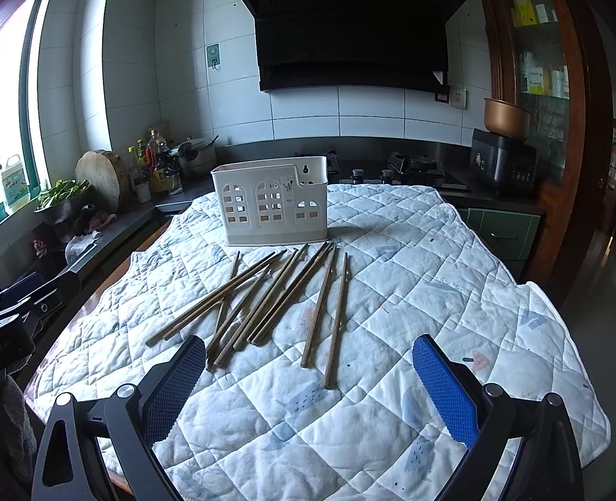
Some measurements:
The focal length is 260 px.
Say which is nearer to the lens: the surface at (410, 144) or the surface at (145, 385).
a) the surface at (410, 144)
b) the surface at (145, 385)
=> b)
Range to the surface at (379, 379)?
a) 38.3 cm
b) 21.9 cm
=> b)
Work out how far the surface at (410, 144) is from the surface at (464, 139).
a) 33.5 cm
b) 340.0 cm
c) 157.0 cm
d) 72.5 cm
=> a)
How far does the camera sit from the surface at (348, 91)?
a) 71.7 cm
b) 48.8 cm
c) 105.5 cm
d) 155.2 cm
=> c)
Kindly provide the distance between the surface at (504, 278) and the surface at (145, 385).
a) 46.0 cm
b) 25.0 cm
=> a)
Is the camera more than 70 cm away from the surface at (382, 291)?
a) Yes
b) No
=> b)
